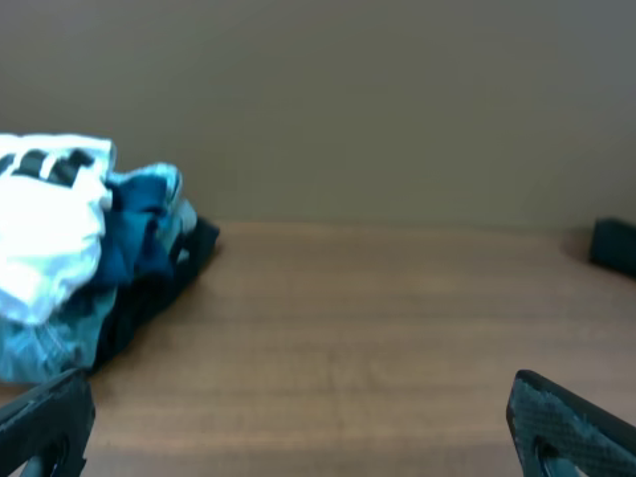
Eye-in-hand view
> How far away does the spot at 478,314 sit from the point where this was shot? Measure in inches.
Roughly 18.7 inches
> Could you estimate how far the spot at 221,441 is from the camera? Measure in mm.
Roughly 295 millimeters
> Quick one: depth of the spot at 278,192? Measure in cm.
Roughly 61.8 centimeters
